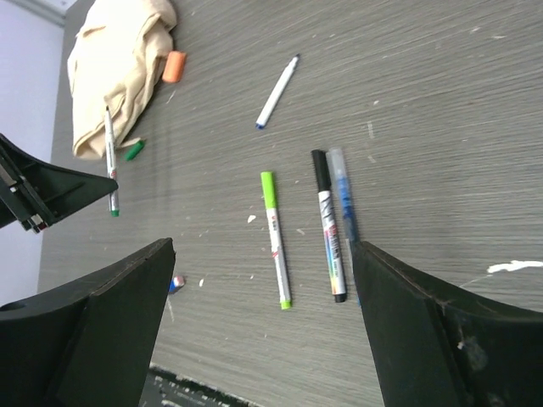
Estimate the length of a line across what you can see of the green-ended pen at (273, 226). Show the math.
True span ≈ 13.8 cm
Edge pixels: (266, 172), (286, 309)
Span in the image = √((286 - 266)² + (309 - 172)²) = 138 px
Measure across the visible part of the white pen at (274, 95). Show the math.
True span ≈ 8.7 cm
Edge pixels: (257, 128), (297, 54)
Span in the image = √((297 - 257)² + (128 - 54)²) = 84 px
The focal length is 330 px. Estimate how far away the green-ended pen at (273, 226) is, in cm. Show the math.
Distance = focal length × true span / span in the image = 330 × 13.8 / 138 = 33.0 cm
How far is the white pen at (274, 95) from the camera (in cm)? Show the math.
Distance = focal length × true span / span in the image = 330 × 8.7 / 84 = 34.2 cm
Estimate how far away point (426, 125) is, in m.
0.267
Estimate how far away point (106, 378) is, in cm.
8.8
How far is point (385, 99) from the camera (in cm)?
29.0
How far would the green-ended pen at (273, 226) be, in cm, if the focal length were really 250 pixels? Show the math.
Distance = focal length × true span / span in the image = 250 × 13.8 / 138 = 25.0 cm
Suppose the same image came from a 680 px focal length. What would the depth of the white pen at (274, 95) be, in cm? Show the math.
Distance = focal length × true span / span in the image = 680 × 8.7 / 84 = 70.4 cm
